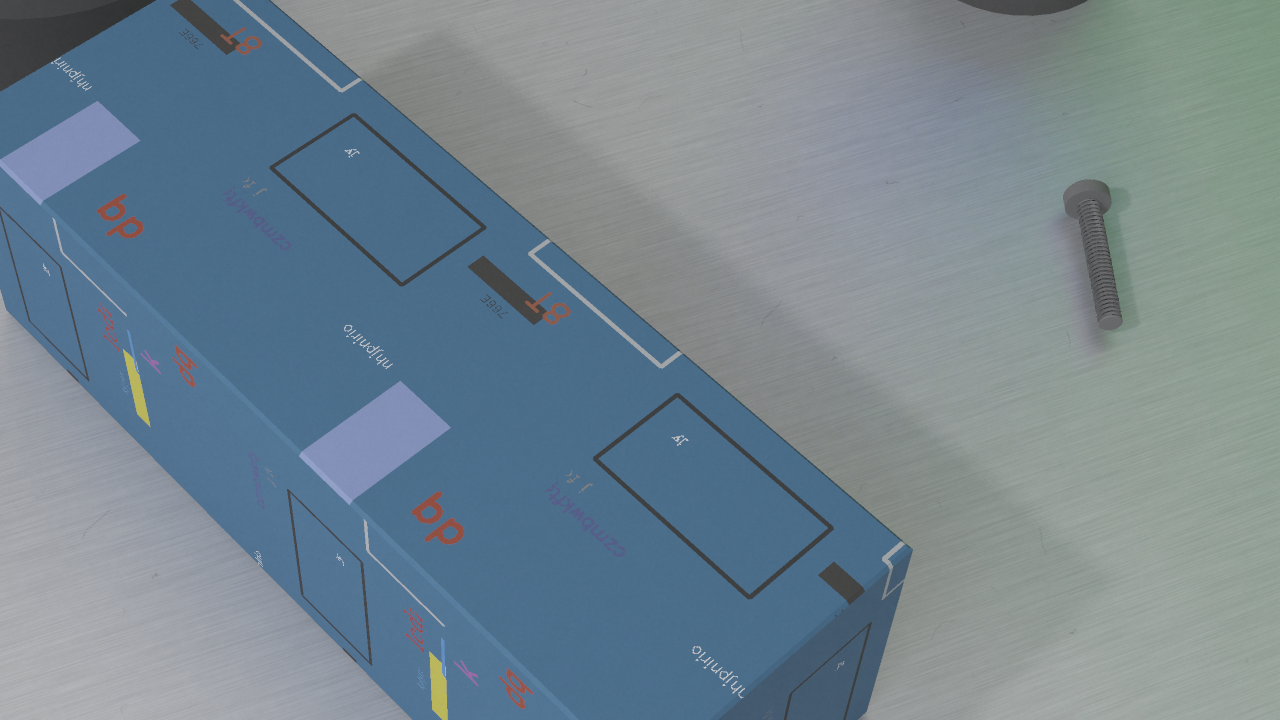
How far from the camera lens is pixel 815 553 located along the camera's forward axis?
42.7cm

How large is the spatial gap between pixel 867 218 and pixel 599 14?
0.093m

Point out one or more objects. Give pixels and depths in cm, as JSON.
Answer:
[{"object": "bolt", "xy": [1089, 215], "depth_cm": 55.7}]

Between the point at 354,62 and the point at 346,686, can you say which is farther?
the point at 354,62

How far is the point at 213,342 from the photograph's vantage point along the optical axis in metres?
0.448

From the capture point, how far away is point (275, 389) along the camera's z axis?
44.2 centimetres

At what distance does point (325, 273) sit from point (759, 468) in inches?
3.79

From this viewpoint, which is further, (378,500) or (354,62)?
(354,62)

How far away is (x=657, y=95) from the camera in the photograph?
0.583 metres

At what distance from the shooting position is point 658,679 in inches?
16.14

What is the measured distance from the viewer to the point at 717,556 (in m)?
0.426

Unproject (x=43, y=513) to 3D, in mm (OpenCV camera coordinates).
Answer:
(-130, 34, 501)

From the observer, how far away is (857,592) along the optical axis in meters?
0.423

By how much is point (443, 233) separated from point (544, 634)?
0.311ft

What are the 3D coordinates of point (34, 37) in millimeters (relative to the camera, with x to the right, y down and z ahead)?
(-145, -77, 550)

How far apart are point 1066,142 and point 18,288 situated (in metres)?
0.259

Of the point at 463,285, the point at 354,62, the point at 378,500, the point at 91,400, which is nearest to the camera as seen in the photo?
the point at 378,500

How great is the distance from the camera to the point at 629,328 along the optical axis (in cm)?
45.5
